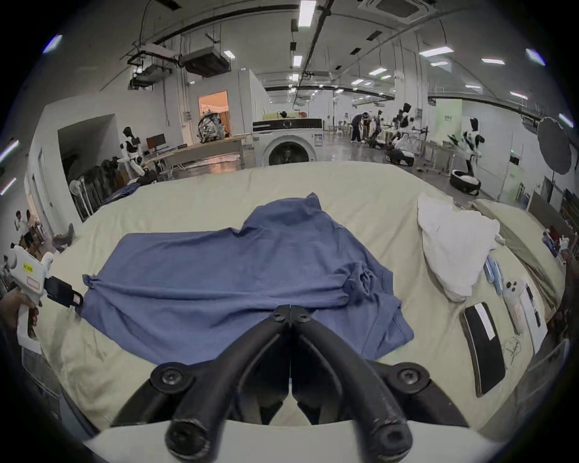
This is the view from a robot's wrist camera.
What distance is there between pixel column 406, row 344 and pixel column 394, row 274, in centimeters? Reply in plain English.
Roughly 12.6 centimeters.
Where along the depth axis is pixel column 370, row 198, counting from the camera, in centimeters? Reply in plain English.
Close to 48.8 centimeters.
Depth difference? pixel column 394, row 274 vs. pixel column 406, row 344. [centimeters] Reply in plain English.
Roughly 9.7 centimeters farther from the camera.
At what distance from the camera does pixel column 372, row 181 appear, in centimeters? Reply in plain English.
About 62.2 centimeters from the camera.
